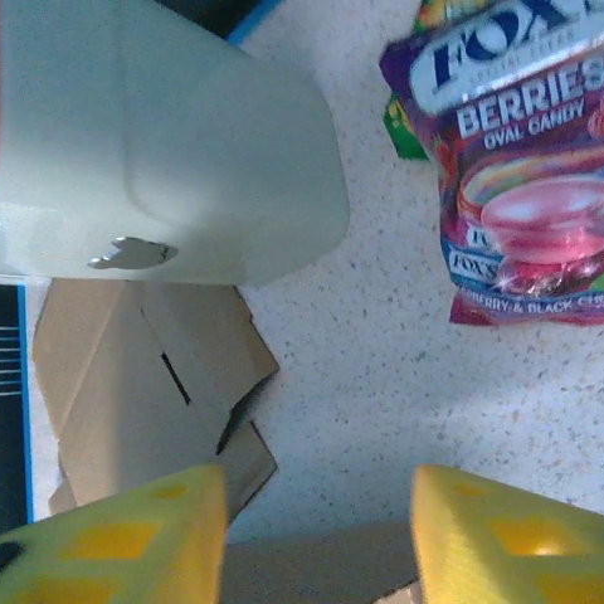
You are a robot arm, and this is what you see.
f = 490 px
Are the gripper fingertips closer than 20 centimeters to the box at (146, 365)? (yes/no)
no
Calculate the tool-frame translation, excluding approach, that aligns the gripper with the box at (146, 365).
left by 15.9 centimeters and down by 18.4 centimeters
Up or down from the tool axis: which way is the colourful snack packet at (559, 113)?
up
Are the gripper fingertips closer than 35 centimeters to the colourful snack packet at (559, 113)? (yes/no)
yes
